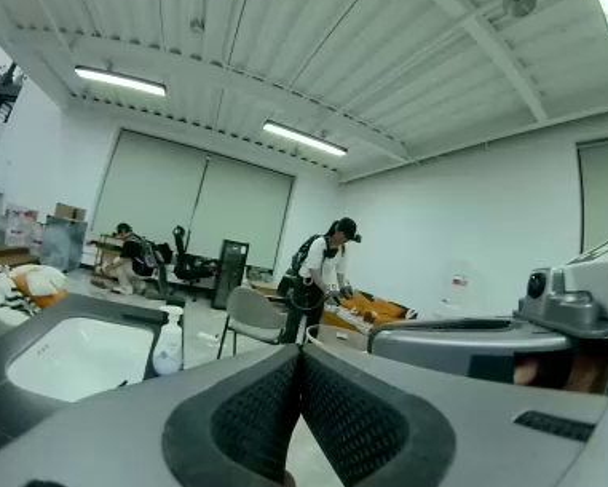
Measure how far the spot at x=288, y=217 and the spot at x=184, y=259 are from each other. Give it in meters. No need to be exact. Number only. 2.2
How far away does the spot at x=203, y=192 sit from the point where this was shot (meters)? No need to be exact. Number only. 4.3
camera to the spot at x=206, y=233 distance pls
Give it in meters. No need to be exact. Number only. 4.4
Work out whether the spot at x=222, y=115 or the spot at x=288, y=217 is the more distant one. spot at x=288, y=217
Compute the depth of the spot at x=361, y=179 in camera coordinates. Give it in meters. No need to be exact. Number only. 4.8
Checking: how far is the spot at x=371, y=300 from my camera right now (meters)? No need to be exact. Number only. 3.7
